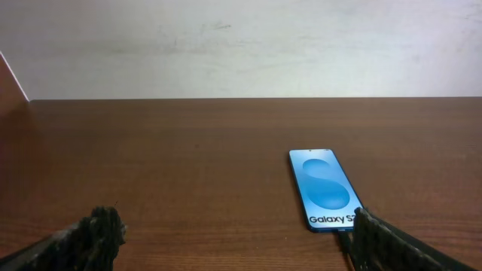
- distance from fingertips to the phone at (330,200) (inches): 10.1
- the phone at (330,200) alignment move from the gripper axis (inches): 4.6 to the right and 5.6 down
